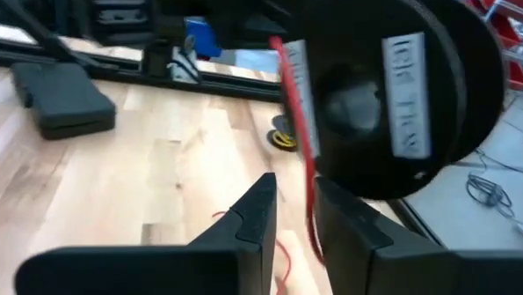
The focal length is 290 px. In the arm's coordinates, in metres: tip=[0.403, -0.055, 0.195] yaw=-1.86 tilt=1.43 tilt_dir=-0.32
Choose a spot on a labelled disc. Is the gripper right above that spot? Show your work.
Labelled disc: at (477, 45)
Going straight down, the gripper lands at: (296, 186)
Gap right in the image ≈ 0.036 m
Gap up in the image ≈ -0.001 m
Image right, in the arm's axes = (cos(yaw), sin(yaw)) = (cos(-1.86), sin(-1.86)) = (-0.285, -0.958)
Image up, in the arm's axes = (-sin(yaw), cos(yaw)) = (0.958, -0.285)
Move = gap right × image right + gap up × image up = 0.036 × (-0.285, -0.958) + (-0.001) × (0.958, -0.285) = (-0.011, -0.034) m
Goal = tip + move = (0.403, -0.055) + (-0.011, -0.034) = (0.392, -0.089) m
Distance to move = √((-0.011)² + (-0.034)²) = 0.036 m
Lined up (within 0.02 m)? 0.036 ≥ 0.02, so no
